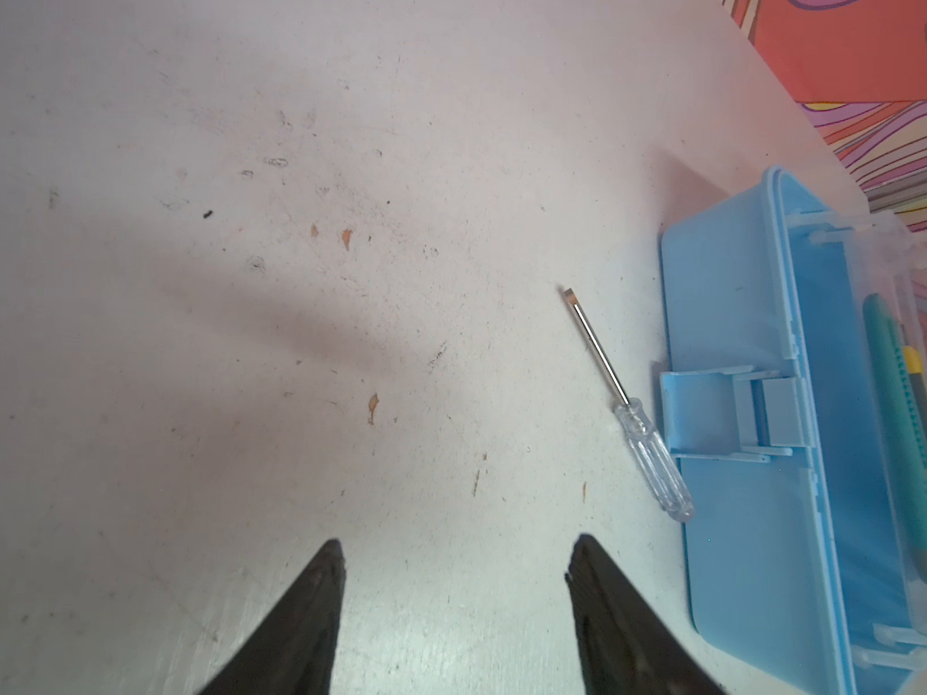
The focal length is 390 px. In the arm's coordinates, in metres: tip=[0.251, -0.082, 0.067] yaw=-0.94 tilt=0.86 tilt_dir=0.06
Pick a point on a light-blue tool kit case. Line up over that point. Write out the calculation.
Light-blue tool kit case: pixel (813, 597)
Spot straight below the gripper: (365, 521)
Gap right in the image ≈ 0.183 m
Gap up in the image ≈ -0.038 m
Image right, in the arm's axes = (cos(yaw), sin(yaw)) = (cos(-0.94), sin(-0.94)) = (0.590, -0.808)
Image up, in the arm's axes = (-sin(yaw), cos(yaw)) = (0.808, 0.590)
Move = gap right × image right + gap up × image up = 0.183 × (0.590, -0.808) + (-0.038) × (0.808, 0.590) = (0.077, -0.170) m
New position = tip + move = (0.251, -0.082) + (0.077, -0.170) = (0.328, -0.252) m
Distance to move = √(0.077² + (-0.170)²) = 0.187 m
Lined up to begin with (within 0.02 m)? 0.187 ≥ 0.02, so no
